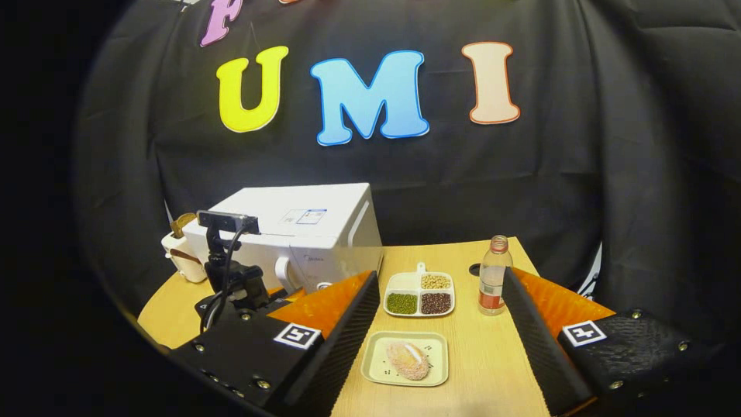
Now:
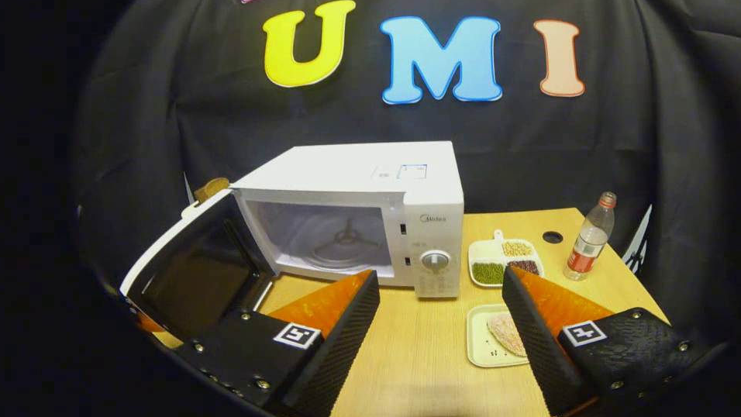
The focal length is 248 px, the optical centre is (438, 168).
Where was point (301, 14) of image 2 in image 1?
[245, 61]
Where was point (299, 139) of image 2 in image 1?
[251, 180]
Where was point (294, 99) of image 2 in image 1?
[247, 141]
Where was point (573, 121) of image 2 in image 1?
[510, 147]
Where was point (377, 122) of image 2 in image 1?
[316, 162]
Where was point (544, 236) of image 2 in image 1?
[471, 268]
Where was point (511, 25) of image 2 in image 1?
[438, 53]
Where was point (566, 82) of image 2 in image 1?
[499, 108]
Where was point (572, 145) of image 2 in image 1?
[509, 173]
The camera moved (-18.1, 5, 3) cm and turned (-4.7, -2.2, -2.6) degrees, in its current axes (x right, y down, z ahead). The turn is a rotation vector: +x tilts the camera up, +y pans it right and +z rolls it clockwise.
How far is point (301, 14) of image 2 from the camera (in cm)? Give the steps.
Match in image 1: (245, 61)
Lens distortion: too large to triangulate
Depth ≈ 52.4 cm
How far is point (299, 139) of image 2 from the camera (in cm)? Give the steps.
Match in image 1: (251, 180)
Lens distortion: too large to triangulate
Depth ≈ 66.7 cm
